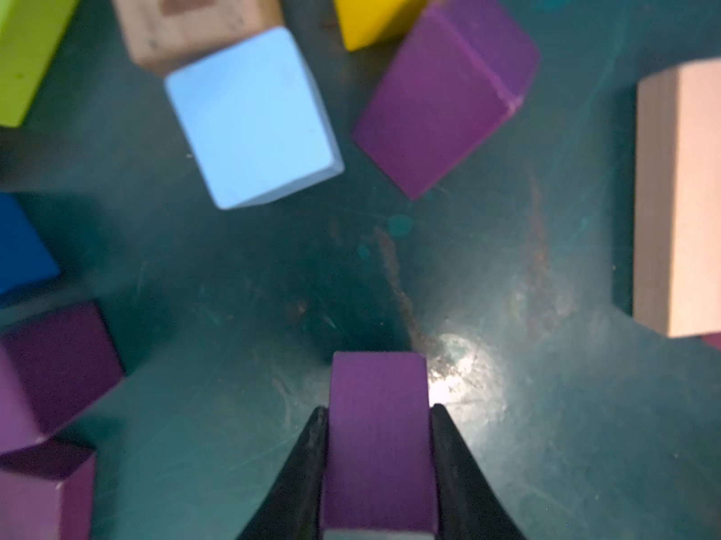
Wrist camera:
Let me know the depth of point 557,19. 3.4 inches
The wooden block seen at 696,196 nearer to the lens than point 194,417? yep
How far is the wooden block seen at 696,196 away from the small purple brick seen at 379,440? 4.3 inches
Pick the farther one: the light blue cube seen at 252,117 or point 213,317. point 213,317
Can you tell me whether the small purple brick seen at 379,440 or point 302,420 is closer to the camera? the small purple brick seen at 379,440
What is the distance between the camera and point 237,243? 4.1 inches
